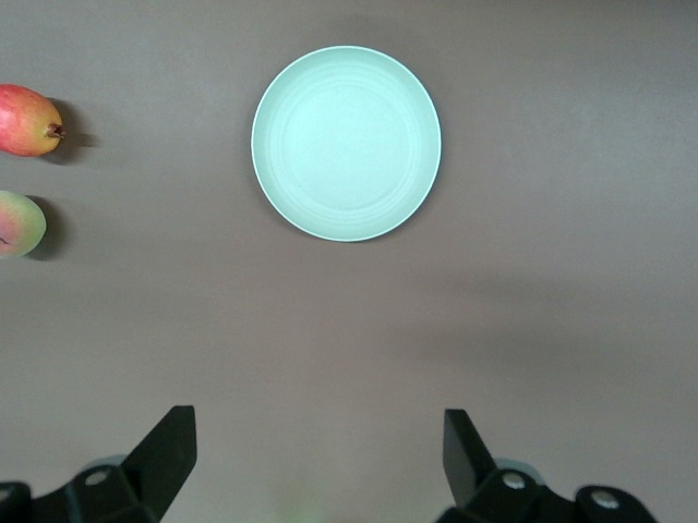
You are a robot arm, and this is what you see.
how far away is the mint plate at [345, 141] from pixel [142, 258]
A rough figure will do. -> 31 centimetres.
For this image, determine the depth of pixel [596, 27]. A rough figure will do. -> 49 centimetres.
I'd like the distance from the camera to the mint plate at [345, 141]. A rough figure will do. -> 52 centimetres.
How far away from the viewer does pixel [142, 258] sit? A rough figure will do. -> 56 centimetres.
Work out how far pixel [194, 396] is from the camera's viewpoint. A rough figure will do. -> 60 centimetres.
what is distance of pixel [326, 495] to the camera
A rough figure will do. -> 63 centimetres.
